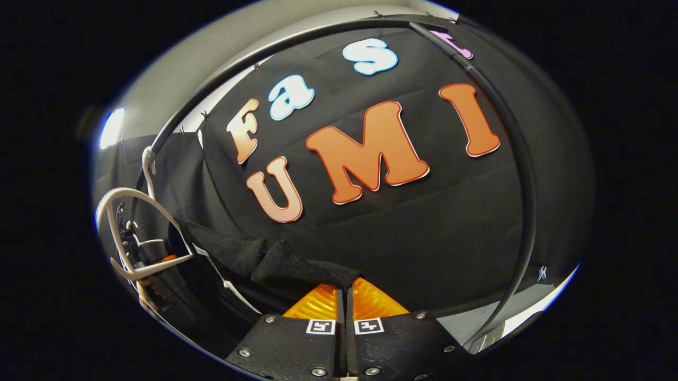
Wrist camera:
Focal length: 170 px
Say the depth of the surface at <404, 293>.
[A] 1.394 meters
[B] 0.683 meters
[B] 0.683 meters
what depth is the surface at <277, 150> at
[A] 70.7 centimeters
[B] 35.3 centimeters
[A] 70.7 centimeters
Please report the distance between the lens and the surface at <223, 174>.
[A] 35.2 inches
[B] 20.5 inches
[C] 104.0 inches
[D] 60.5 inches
[A] 35.2 inches
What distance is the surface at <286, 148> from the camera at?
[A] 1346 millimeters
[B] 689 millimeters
[B] 689 millimeters
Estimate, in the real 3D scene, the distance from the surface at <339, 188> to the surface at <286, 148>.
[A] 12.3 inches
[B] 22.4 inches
[A] 12.3 inches
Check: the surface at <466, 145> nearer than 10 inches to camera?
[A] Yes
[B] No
[B] No
